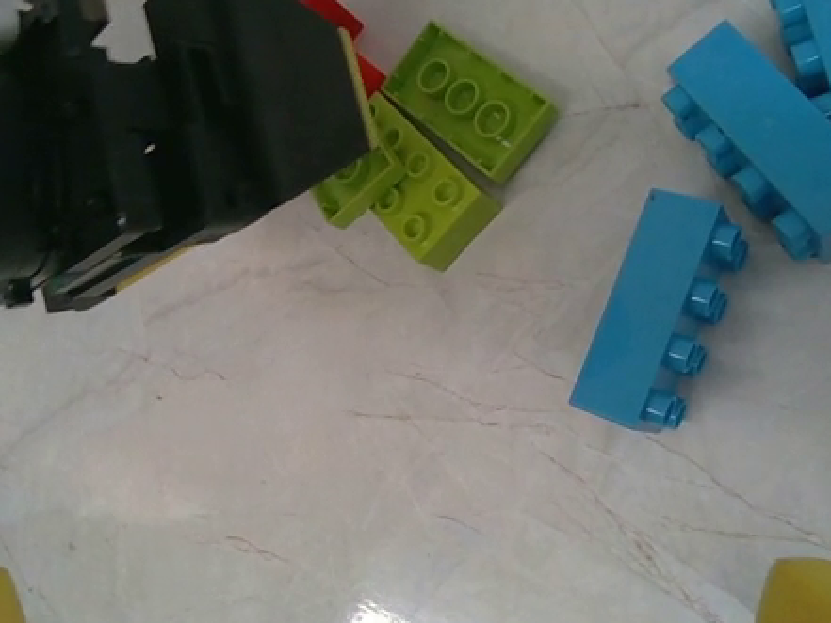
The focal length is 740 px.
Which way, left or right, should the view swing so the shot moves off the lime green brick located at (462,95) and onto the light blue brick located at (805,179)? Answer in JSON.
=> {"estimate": "right"}
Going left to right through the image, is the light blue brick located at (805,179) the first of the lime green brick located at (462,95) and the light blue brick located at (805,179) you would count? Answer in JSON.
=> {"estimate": "no"}
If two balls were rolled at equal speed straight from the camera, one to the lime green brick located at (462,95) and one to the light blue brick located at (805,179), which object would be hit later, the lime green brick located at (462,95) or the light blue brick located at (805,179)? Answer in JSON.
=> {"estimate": "the lime green brick"}
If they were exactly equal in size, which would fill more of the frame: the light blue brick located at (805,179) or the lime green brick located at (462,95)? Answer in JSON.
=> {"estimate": "the light blue brick"}
